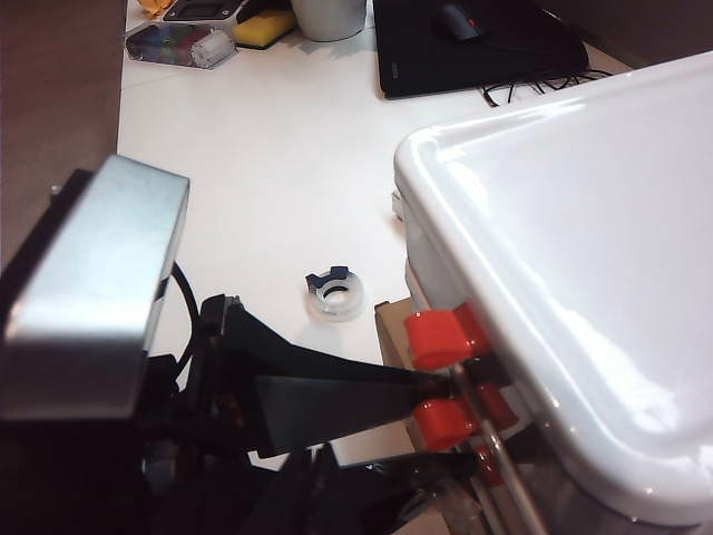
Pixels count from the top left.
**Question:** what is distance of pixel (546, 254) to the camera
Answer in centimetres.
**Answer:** 12.4 cm.

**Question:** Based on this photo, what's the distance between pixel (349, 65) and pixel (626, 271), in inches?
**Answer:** 29.5 in.

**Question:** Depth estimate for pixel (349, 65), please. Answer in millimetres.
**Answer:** 793 mm.

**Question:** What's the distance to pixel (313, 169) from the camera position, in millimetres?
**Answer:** 607 mm.

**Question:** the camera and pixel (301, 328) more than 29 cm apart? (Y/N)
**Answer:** Y.

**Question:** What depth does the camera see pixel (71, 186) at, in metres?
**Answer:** 0.114 m.

